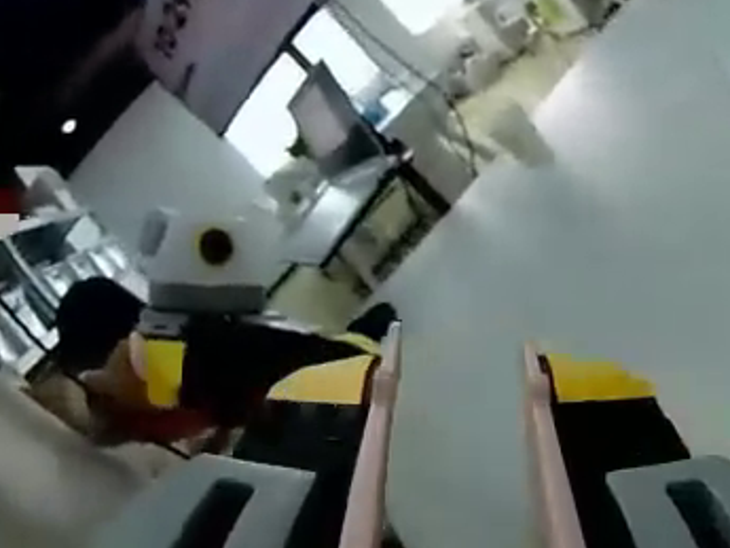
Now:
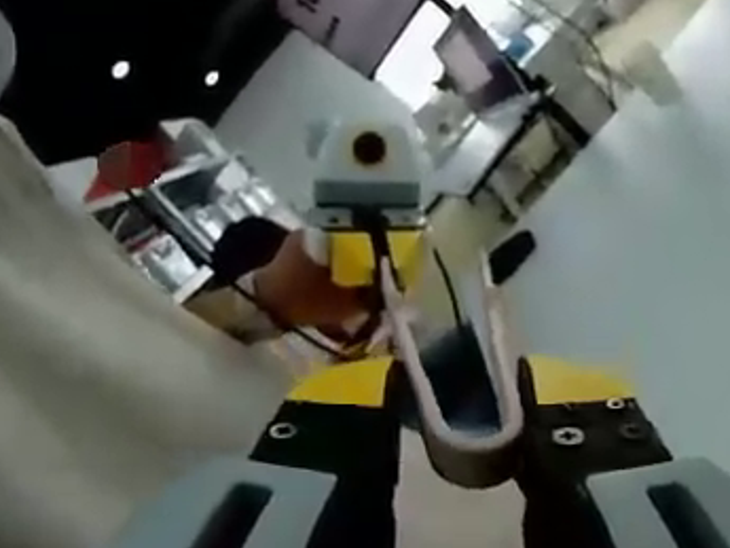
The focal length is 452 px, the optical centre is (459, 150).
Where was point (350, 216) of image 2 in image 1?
moved
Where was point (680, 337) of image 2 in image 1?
hidden
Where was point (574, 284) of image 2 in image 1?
[445, 351]
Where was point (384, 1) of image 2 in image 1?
[242, 48]
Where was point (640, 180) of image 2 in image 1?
[506, 244]
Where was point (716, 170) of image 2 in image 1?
[589, 228]
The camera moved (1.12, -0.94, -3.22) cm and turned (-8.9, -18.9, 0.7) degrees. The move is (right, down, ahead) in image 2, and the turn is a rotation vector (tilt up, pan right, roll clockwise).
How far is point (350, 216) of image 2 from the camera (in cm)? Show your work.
In image 1: it moved, so can't triangulate
Depth by eye ≈ 27.7 cm
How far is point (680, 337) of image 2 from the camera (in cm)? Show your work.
In image 1: hidden, so can't triangulate
Depth by eye ≈ 36.2 cm
